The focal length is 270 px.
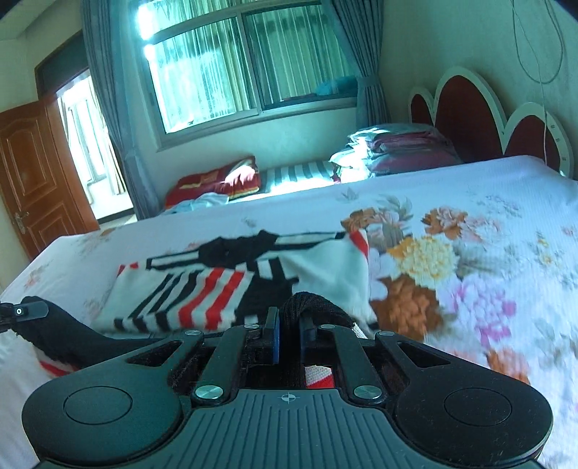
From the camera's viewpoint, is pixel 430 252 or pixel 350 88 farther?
pixel 350 88

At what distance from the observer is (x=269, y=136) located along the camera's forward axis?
1884 mm

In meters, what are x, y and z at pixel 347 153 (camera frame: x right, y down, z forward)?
(0.315, -0.510, 1.332)

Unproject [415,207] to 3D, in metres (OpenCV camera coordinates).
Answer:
(0.261, -0.086, 0.504)

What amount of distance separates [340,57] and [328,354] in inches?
92.36

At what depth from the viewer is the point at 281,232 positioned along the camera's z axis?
526mm

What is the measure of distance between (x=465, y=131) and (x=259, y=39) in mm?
1631

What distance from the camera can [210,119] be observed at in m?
1.847

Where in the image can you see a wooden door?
(32,173)

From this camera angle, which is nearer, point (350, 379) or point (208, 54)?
point (350, 379)

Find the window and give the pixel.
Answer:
(245, 72)

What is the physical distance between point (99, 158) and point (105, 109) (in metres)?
2.474

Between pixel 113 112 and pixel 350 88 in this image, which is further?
pixel 350 88

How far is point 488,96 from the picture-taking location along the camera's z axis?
32.18 inches

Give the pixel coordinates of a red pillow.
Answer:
(216,182)

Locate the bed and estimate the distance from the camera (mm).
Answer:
(487, 223), 397 mm

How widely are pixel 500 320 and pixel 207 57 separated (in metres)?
2.260

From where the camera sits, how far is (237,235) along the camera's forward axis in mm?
551

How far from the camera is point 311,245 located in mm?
465

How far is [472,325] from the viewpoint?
0.834ft

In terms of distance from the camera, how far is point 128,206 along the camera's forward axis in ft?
10.404
